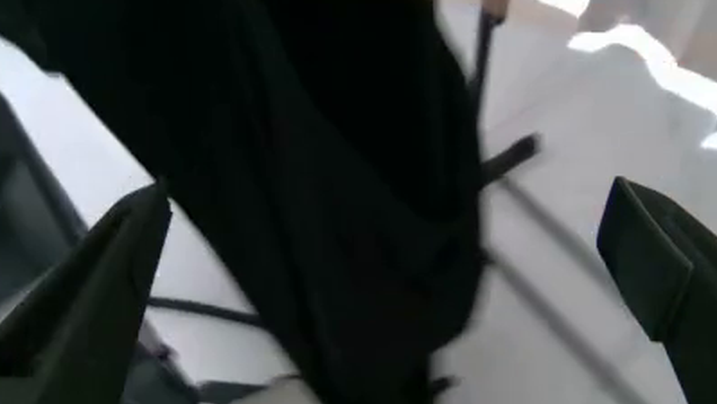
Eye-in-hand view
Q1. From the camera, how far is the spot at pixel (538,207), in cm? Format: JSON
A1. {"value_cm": 120.6}

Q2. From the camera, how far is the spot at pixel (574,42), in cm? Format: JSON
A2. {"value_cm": 143.5}

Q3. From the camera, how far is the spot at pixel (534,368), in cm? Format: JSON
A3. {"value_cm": 103.2}

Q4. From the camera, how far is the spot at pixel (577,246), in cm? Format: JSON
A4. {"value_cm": 115.1}

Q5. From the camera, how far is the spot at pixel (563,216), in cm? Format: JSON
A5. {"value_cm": 119.1}

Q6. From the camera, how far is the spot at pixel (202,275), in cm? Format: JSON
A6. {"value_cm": 116.8}

